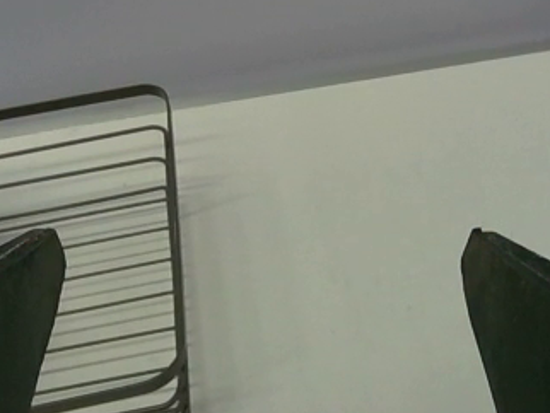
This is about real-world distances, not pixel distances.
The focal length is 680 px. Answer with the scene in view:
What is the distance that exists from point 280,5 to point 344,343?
0.328 m

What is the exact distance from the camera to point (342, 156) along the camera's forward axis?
1.927ft

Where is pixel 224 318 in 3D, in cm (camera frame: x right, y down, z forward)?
(-3.6, 7.9, 48.6)

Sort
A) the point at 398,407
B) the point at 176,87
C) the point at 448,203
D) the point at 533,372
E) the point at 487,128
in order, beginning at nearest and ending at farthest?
1. the point at 533,372
2. the point at 398,407
3. the point at 448,203
4. the point at 487,128
5. the point at 176,87

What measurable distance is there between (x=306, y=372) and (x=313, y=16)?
0.348 m

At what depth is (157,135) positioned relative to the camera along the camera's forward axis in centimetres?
62.0

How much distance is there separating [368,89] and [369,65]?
0.054m

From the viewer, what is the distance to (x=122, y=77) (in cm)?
66.2

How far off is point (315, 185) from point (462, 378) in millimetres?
197

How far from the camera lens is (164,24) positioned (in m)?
0.623

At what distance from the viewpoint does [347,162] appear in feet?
1.903

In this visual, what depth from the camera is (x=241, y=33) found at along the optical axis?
643 millimetres

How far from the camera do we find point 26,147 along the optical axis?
635mm

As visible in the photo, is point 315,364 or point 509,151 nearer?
point 315,364

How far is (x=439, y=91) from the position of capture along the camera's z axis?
635 mm

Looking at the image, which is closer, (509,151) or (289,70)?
(509,151)

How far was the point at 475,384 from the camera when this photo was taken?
1.441 ft

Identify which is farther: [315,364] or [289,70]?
[289,70]

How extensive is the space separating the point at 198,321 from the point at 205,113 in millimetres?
230

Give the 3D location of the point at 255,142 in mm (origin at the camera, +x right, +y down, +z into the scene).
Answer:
(-18, -59, 608)

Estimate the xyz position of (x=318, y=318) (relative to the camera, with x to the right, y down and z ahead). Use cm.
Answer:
(3.0, 7.7, 48.0)

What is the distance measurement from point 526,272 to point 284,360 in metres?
0.360

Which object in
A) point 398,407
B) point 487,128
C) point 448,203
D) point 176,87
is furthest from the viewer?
point 176,87
